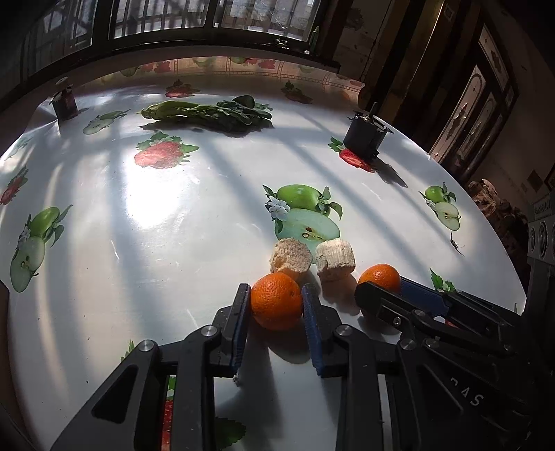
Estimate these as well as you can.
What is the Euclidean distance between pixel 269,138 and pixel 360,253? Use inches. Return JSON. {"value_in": 7.4}
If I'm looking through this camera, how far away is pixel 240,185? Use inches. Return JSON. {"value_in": 7.5}
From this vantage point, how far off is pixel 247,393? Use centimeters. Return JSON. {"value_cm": 9.1}
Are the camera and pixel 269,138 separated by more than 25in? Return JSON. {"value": false}
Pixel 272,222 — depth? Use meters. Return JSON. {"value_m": 0.171}
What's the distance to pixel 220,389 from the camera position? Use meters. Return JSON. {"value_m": 0.089}
